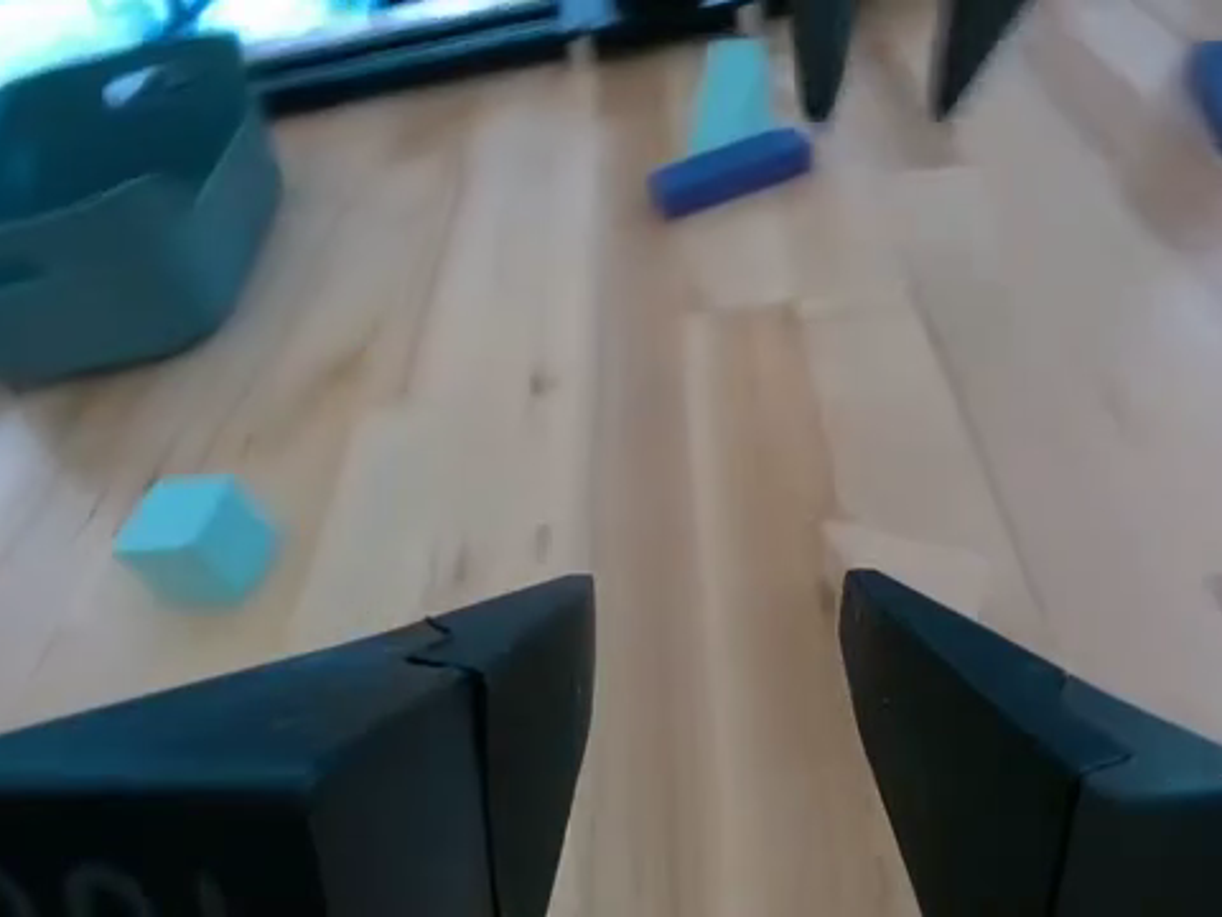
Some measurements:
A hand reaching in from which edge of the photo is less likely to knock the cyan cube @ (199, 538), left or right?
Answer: right
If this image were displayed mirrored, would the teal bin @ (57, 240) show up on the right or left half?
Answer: right
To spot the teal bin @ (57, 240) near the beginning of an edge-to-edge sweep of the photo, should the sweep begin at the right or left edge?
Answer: left
